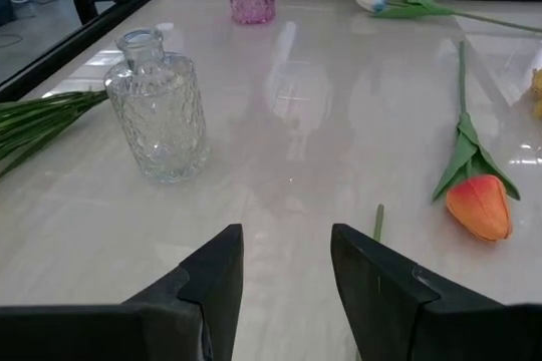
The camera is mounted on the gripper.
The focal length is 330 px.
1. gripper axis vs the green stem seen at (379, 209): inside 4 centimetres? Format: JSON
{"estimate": false}
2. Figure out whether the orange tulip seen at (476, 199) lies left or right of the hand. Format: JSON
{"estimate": "right"}
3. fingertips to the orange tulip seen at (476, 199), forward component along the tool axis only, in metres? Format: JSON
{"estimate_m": 0.096}
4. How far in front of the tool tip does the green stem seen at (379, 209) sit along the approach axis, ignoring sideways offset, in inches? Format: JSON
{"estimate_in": 4.8}
